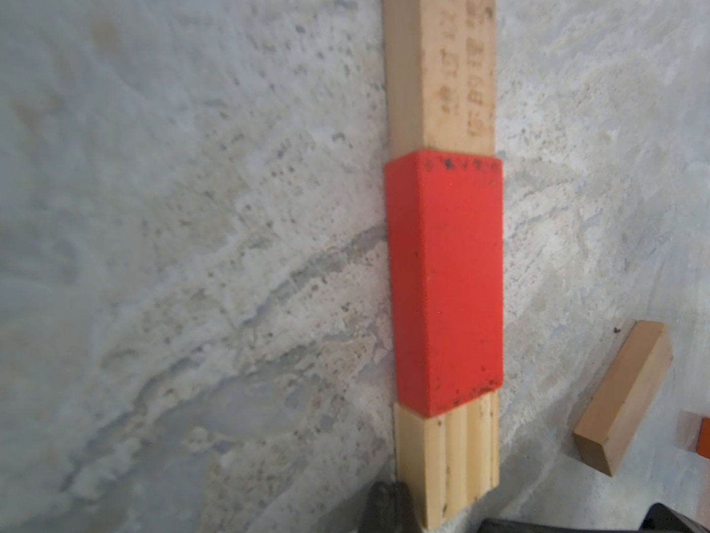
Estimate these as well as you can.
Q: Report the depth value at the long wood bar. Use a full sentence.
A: From the viewpoint of this photo, the long wood bar is 73 mm away.
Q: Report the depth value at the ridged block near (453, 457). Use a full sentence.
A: From the viewpoint of this photo, the ridged block near (453, 457) is 89 mm away.
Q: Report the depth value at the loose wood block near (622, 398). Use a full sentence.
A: From the viewpoint of this photo, the loose wood block near (622, 398) is 154 mm away.
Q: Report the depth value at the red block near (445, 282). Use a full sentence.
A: From the viewpoint of this photo, the red block near (445, 282) is 80 mm away.
